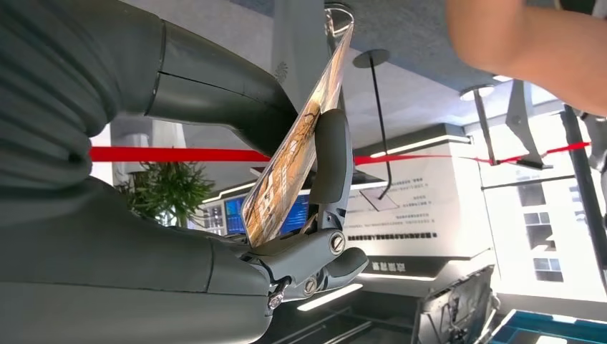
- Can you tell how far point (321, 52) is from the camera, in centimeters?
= 137
